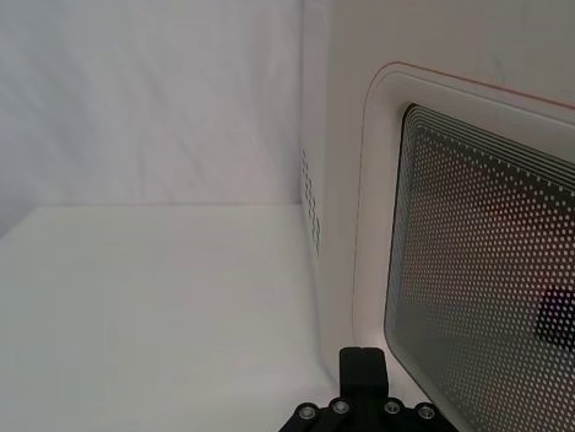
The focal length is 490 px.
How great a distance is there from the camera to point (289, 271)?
45.0 centimetres

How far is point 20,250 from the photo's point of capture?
48.4cm

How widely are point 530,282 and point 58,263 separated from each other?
42.6cm

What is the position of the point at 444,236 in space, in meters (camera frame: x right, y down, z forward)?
(0.062, 0.008, 0.188)

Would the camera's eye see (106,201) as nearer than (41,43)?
No

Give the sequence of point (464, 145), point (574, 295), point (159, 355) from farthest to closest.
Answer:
point (159, 355) > point (464, 145) > point (574, 295)

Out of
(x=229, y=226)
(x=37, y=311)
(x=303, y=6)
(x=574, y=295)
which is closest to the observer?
(x=574, y=295)

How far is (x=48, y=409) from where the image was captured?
312 millimetres

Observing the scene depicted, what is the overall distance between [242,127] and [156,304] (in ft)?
0.741

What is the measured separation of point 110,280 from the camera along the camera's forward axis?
0.439m

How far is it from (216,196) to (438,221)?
0.416m

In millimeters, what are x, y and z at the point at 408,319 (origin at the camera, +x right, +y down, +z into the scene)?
(56, 47, 222)

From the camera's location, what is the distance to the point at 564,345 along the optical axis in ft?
0.455

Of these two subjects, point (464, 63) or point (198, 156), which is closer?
point (464, 63)

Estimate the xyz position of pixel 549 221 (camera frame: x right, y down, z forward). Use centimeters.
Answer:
(7.7, 0.2, 13.7)

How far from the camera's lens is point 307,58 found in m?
0.462

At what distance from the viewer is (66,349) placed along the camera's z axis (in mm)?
360

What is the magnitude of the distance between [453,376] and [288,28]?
1.318ft

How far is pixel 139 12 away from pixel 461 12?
1.367 feet

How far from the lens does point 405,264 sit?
0.219 meters

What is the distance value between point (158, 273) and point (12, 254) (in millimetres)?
145

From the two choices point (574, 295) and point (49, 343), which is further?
point (49, 343)

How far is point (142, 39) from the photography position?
0.498 metres
